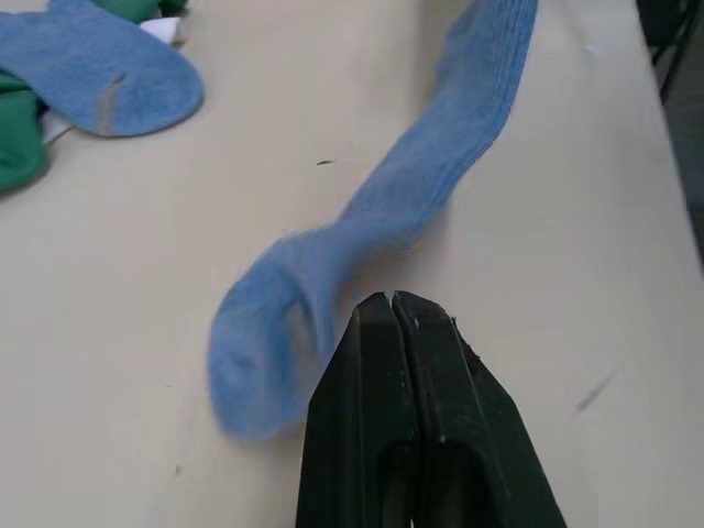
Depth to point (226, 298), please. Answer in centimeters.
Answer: 16.1
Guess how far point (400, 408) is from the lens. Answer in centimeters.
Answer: 6.1
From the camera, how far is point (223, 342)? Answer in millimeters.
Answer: 149
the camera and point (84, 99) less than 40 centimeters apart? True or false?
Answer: true
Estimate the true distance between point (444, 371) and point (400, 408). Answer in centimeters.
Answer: 1.0
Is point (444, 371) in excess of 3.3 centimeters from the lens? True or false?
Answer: true
